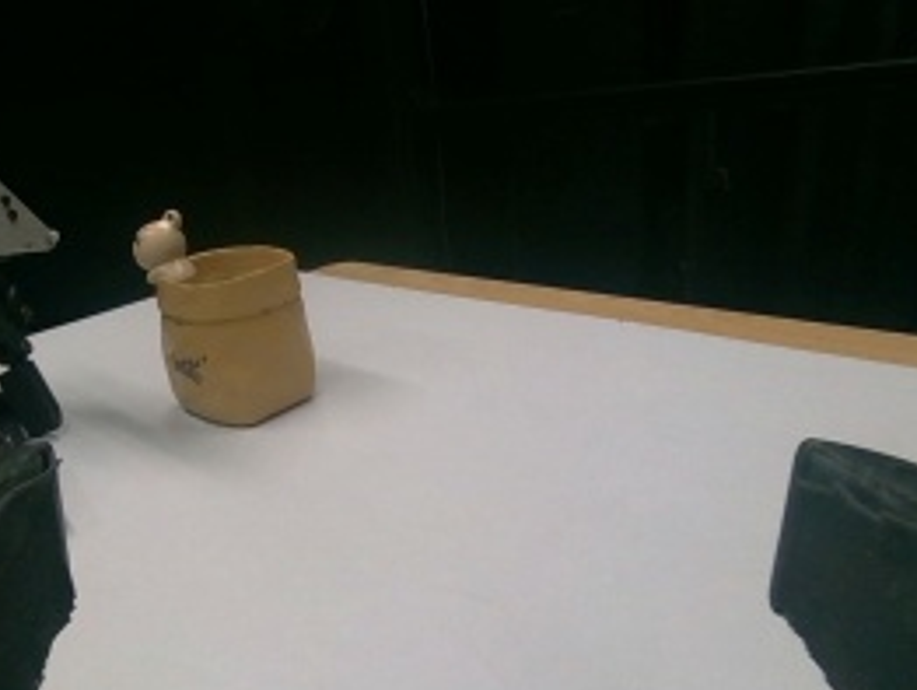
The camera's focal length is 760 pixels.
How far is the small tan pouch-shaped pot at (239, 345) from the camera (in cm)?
39.1
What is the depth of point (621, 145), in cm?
144.3
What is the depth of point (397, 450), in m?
0.346
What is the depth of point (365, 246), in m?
1.521
